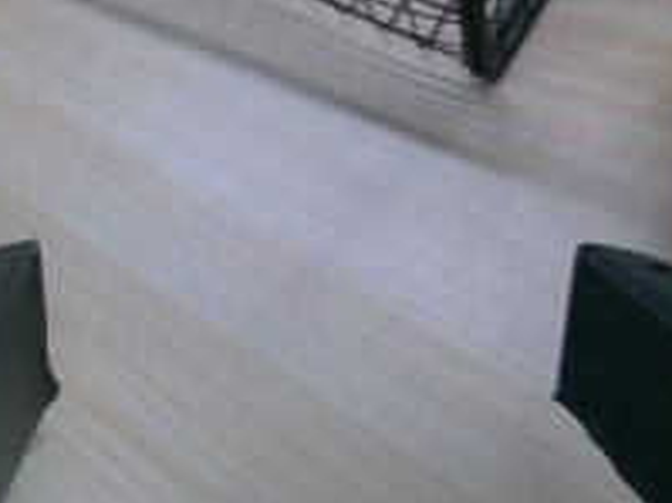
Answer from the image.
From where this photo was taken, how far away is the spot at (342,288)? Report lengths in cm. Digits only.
19.2

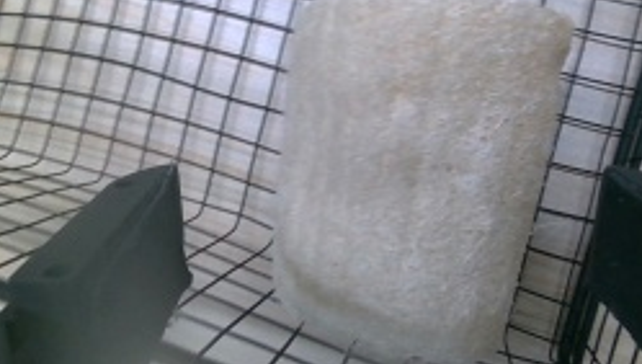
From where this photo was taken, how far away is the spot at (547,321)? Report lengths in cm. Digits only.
16.5

